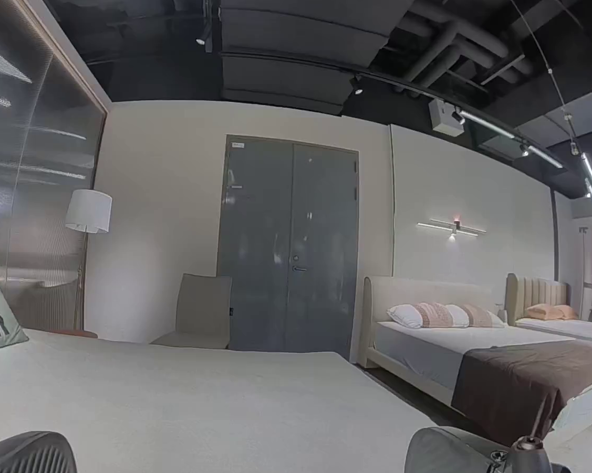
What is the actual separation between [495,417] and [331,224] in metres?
2.335

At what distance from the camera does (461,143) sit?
3.791 m

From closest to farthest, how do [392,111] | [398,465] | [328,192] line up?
1. [398,465]
2. [328,192]
3. [392,111]

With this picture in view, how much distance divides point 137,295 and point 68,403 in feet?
7.508

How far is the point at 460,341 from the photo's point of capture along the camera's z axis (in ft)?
6.054

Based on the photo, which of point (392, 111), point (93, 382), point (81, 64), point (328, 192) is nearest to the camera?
point (93, 382)

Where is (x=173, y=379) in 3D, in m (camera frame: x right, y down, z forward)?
(-0.370, 0.436, 0.786)

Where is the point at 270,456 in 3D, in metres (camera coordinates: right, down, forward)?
(-0.034, 0.403, 0.447)

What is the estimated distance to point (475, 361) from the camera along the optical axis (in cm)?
145.2

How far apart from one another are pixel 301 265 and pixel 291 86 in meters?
1.850

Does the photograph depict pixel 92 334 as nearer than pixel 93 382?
No

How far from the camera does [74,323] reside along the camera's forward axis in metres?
2.139

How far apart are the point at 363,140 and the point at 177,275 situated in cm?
252.5

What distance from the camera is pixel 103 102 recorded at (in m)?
2.594

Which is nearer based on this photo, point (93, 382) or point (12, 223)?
point (93, 382)

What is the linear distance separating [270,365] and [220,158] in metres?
2.385

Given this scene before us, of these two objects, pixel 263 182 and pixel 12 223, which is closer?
pixel 12 223

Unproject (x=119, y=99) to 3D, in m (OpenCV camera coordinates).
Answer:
(-1.906, -1.661, 2.811)

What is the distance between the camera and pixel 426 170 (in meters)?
3.506

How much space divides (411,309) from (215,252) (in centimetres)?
196.4

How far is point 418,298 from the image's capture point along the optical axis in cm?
297.4

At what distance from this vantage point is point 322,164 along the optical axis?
3.213 meters

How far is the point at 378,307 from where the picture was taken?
9.422ft
